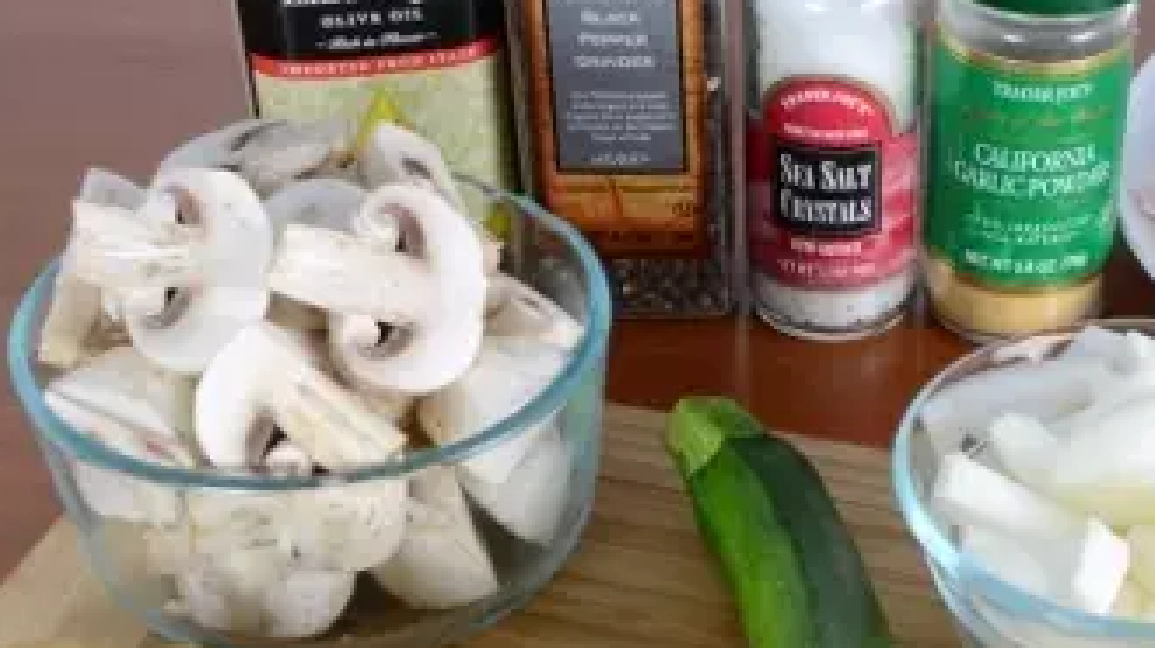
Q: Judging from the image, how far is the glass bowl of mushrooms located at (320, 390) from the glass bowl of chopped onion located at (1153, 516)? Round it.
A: ~20 centimetres
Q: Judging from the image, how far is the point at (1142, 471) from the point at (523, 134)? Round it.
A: ~26 centimetres
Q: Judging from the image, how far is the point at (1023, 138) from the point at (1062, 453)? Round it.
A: ~15 centimetres
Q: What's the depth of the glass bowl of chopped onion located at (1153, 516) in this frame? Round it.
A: ~79 centimetres
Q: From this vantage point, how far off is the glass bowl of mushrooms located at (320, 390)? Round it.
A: ~78 centimetres
